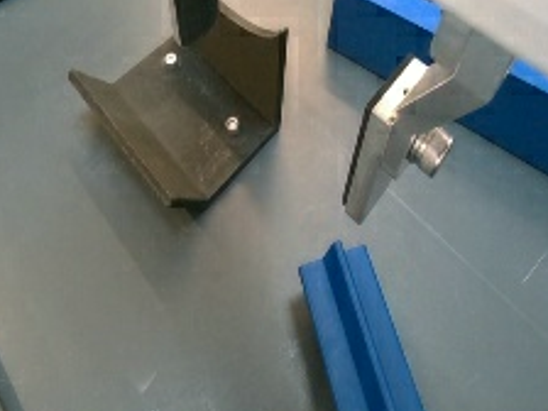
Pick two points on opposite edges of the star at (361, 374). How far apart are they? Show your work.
Real size ≈ 4.0 cm
Edge pixels: (332, 384), (404, 360)
Size in pixels = √((404 - 332)² + (384 - 360)²) = 76 px
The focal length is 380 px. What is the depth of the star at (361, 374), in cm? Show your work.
Distance = focal length · real size / size in pixels = 380 · 4.0 / 76 = 20.0 cm
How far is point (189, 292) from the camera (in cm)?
24.6
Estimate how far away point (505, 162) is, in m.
0.29
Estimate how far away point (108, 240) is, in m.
0.26
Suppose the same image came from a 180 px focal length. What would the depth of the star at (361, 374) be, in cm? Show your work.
Distance = focal length · real size / size in pixels = 180 · 4.0 / 76 = 9.5 cm
